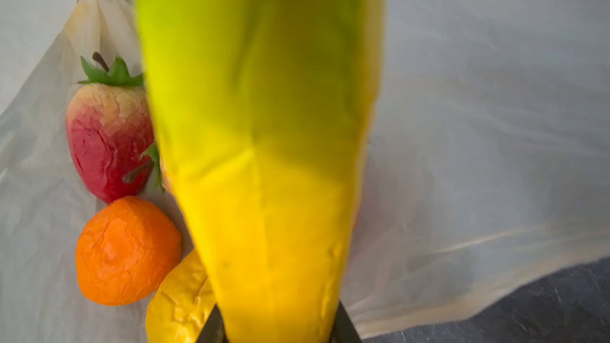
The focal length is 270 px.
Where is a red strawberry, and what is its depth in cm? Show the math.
Location: (107, 113)
Endpoints: (94, 54), (123, 196)
Size in the image = √((123 - 94)² + (196 - 54)²) = 145 px
Real size ≈ 8.9 cm
Distance = focal length × real size / size in the image = 270 × 8.9 / 145 = 16.6 cm
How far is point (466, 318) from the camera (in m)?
0.16
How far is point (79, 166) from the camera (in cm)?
17.2
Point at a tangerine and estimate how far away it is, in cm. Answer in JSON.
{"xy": [129, 241], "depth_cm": 15.7}
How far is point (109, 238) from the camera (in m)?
0.16
